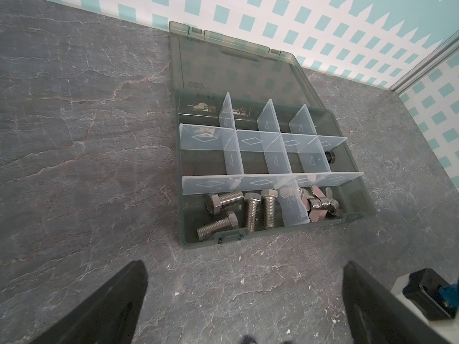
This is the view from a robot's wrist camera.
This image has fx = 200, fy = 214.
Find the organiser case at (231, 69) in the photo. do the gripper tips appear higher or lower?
lower
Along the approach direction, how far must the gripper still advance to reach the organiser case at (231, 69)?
approx. 38.6 cm
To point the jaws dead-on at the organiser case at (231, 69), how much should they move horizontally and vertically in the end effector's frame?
1.7 cm left, 6.2 cm up
